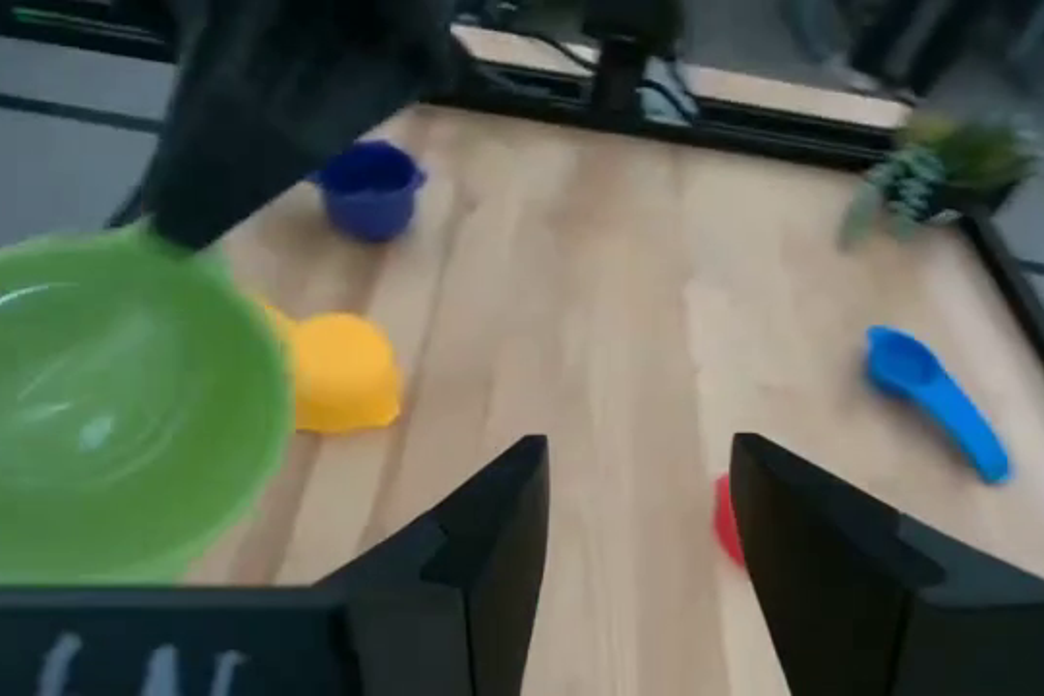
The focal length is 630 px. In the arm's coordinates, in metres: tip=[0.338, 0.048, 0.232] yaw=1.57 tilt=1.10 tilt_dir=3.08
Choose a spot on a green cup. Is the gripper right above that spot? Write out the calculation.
Green cup: at (124, 412)
Where the gripper would land: below the picture
Offset right in the picture ~ -0.114 m
Offset up in the picture ~ 0.027 m
Picture right, in the arm's axes = (cos(yaw), sin(yaw)) = (cos(1.57), sin(1.57)) = (0.001, 1.000)
Picture up, in the arm's axes = (-sin(yaw), cos(yaw)) = (-1.000, 0.001)
Move = offset right * picture right + offset up * picture up = -0.114 * (0.001, 1.000) + 0.027 * (-1.000, 0.001) = (-0.027, -0.114) m
Target = tip + move = (0.338, 0.048) + (-0.027, -0.114) = (0.311, -0.066) m
Distance to move = sqrt((-0.027)**2 + (-0.114)**2) = 0.117 m
Lined up (within 0.02 m)? 0.117 >= 0.02, so no
